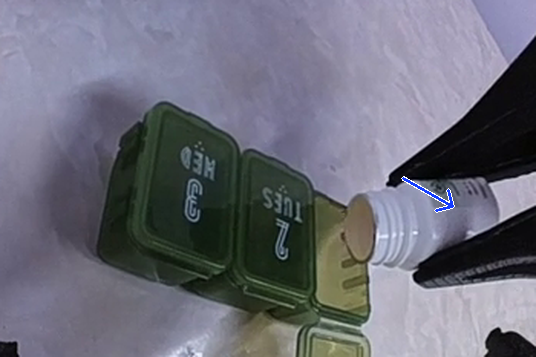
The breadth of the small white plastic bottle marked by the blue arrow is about 2.4 centimetres.
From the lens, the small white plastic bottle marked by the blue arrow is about 15.5 centimetres away.
